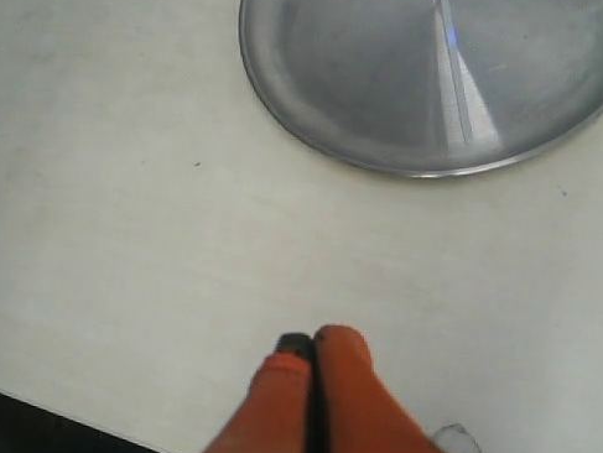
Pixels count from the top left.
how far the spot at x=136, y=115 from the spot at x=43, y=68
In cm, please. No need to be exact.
roughly 10 centimetres
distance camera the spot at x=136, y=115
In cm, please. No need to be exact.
The camera is 43 centimetres from the spot at x=136, y=115.
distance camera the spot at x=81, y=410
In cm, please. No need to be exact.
36 centimetres or so.
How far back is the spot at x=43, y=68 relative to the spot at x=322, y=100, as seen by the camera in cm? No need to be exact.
It's 7 centimetres deeper.
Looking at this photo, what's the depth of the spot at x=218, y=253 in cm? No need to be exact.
It's 38 centimetres away.
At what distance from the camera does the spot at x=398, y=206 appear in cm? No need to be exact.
About 36 centimetres.
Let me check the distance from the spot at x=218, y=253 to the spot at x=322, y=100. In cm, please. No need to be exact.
I get 12 centimetres.
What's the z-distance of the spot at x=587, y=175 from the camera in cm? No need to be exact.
Around 34 centimetres.
